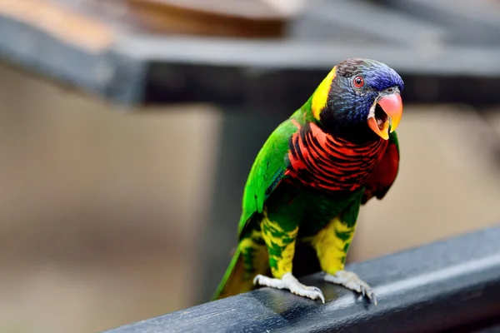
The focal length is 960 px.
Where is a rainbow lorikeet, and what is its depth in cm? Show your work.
Position in the image: (317, 183)
Edges: (244, 291), (382, 63)
Size in pixels = sqrt((382 - 244)^2 + (291 - 63)^2) = 267 px
Actual size ≈ 17.0 cm
Depth = focal length * actual size / size in pixels = 960 * 17.0 / 267 = 61.1 cm
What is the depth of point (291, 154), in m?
0.594
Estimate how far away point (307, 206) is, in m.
0.628
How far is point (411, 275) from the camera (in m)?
0.645
